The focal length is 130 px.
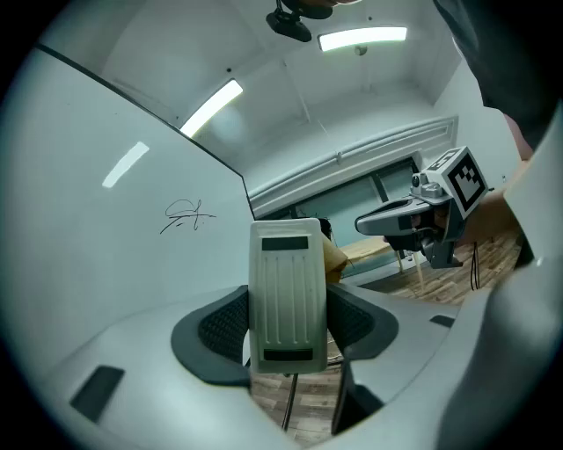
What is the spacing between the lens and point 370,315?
0.04 meters

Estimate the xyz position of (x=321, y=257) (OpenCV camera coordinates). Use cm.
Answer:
(2.5, 2.3, 8.5)

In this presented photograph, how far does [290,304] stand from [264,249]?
0.04 meters

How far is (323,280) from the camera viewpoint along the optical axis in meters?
0.08

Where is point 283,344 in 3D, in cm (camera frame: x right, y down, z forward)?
(0.0, 7.7, 6.7)

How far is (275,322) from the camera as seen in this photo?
0.07 meters

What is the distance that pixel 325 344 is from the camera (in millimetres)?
69

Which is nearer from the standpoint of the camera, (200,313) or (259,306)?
(200,313)

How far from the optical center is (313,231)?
91mm

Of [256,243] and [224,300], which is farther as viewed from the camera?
[256,243]

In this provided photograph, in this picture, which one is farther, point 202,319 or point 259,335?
point 259,335

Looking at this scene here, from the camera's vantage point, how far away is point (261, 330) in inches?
2.82

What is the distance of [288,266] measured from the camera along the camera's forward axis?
0.08 meters

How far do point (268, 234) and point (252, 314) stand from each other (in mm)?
55

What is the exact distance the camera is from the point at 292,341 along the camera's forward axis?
0.07m

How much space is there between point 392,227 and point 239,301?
19.1 cm
